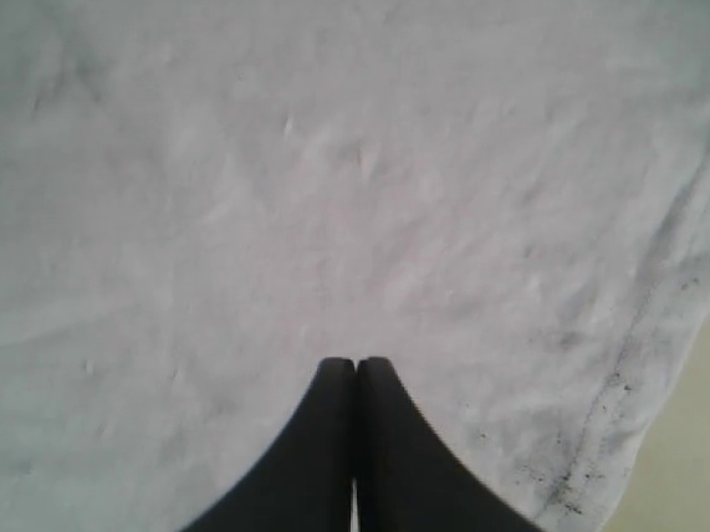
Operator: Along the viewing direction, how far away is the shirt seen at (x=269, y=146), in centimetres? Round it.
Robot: Around 21 centimetres.
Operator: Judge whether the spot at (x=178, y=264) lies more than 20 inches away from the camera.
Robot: no
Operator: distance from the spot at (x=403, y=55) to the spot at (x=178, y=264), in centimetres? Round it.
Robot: 11 centimetres or so.
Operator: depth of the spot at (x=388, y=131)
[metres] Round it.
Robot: I'd say 0.21 metres.
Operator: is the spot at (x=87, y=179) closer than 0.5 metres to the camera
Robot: yes
